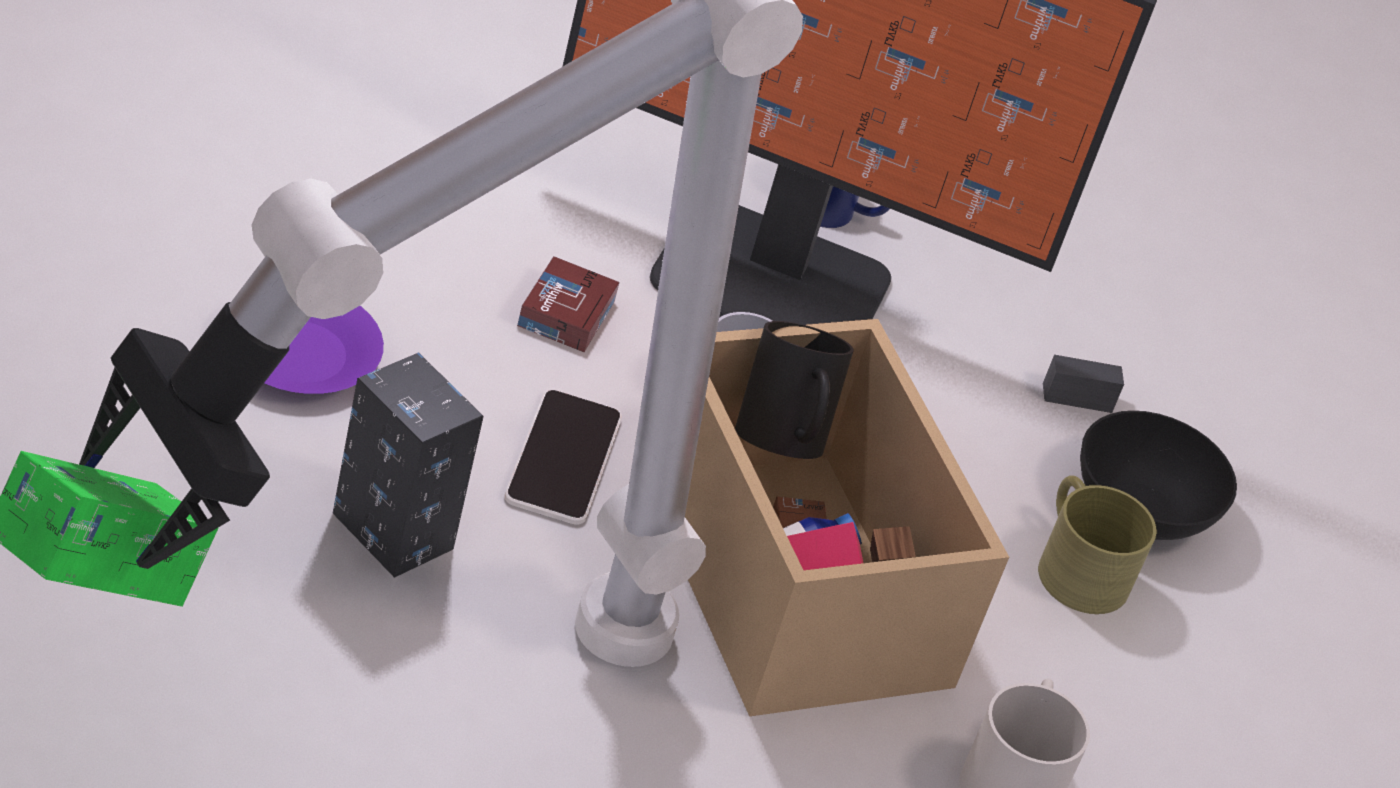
(1) What's the length of the vector from the phone @ x=563, y=457 to the mug @ x=1095, y=547? In meters, please.
Solution: Approx. 0.49 m.
(2) From the camera, how far is the phone @ x=563, y=457? In meters, please.
Solution: Approx. 2.67 m.
(3) Tell me how far into the scene the box @ x=406, y=463 sits, measured from the camera. In meters, please.
Solution: Approx. 2.44 m.
